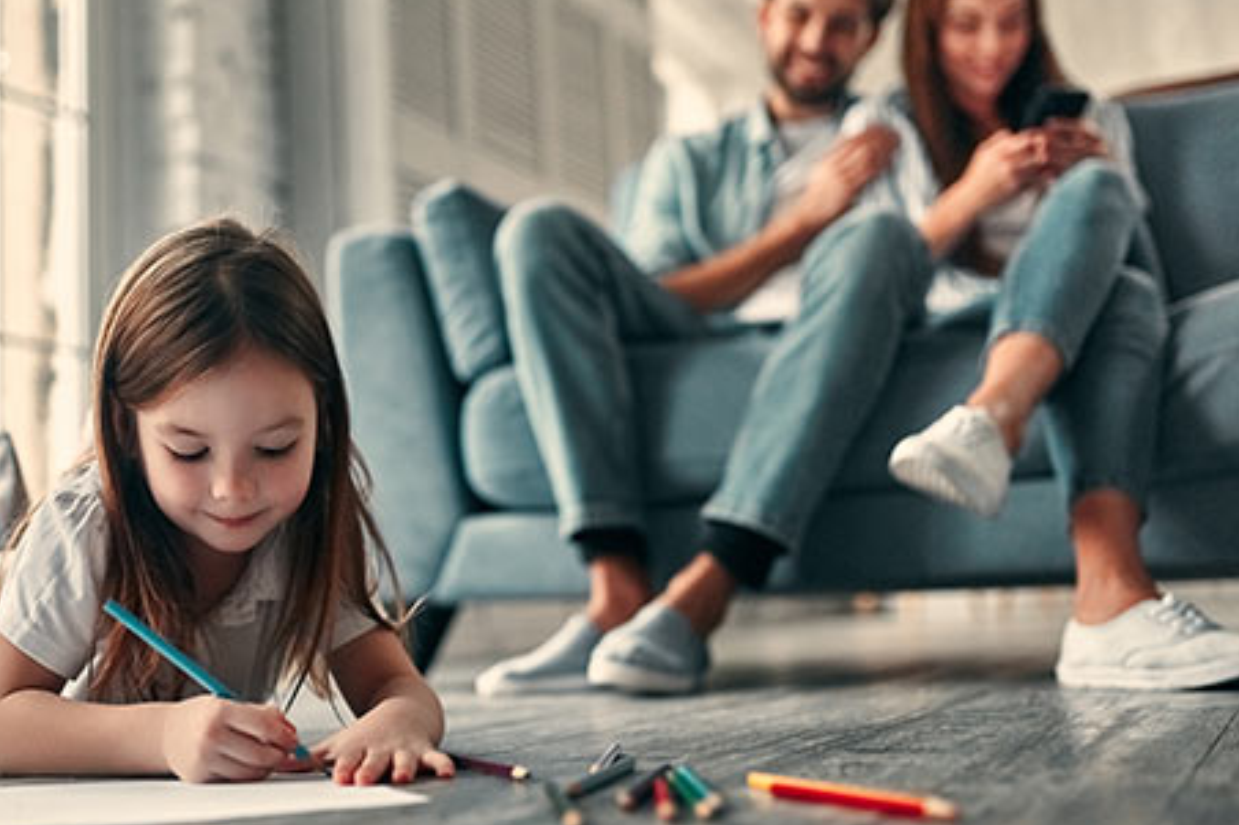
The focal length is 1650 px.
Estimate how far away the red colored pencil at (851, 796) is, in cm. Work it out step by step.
Edges: (745, 782), (959, 813)
True span across the view ≈ 11.3 cm
Span in pixels = √((959 − 745)² + (813 − 782)²) = 216 px
Distance = focal length × true span ÷ span in pixels = 1650 × 11.3 ÷ 216 = 86.3 cm
